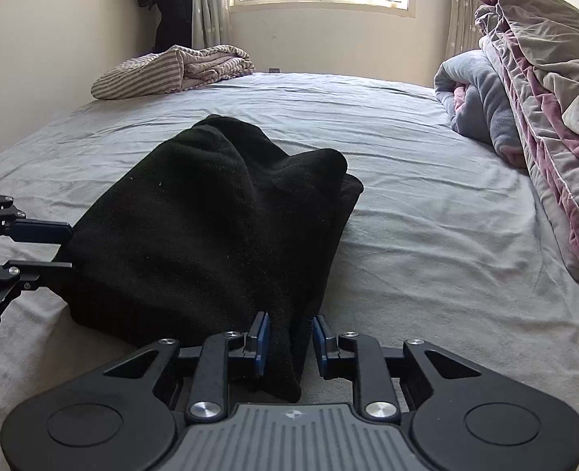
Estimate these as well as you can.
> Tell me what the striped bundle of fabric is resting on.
The bed's grey sheet
> What's the depth to the bed at pixel x=434, y=248?
279mm
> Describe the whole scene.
A piece of black cloth lies partly folded on a bed with a grey sheet, with a black gripper at the bottom of the view and another at the left edge. A striped bundle of fabric sits at the far left of the bed, and bluish-grey and pink fabrics are piled on the right. There is a pale wall behind the bed with a bright opening at the top.
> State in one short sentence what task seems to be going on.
Robot grippers seem to be folding a piece of black cloth on a bed.
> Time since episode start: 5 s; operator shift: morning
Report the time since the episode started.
5 s
